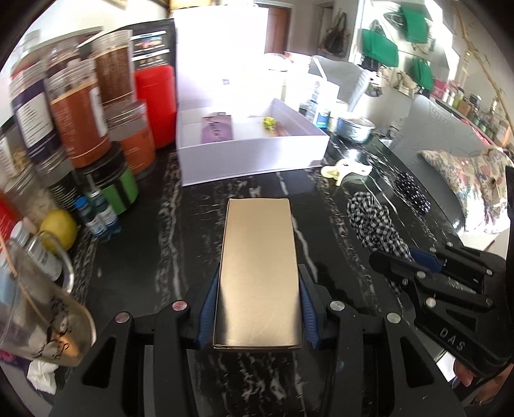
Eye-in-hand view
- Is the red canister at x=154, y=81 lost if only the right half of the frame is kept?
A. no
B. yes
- B. yes
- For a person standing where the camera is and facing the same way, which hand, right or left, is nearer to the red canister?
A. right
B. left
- B. left
